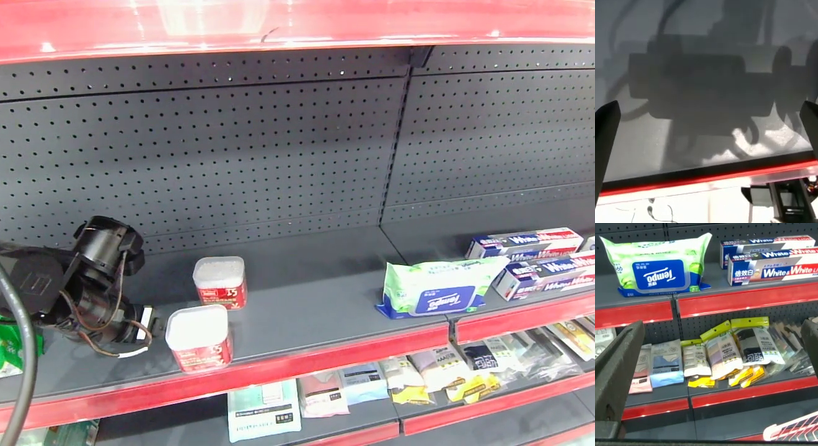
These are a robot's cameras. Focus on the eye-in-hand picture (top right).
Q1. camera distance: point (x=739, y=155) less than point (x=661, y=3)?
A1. nope

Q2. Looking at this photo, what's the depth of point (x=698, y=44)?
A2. 6.2 in

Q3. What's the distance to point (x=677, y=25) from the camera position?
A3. 6.1 in

